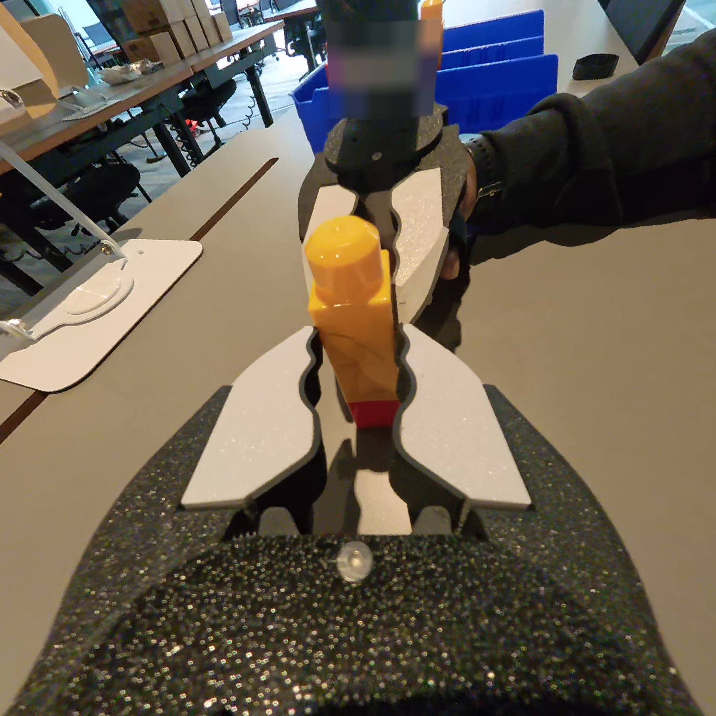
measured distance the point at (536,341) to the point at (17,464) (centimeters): 40
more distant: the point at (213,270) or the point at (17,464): point at (213,270)
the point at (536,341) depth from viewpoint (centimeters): 22
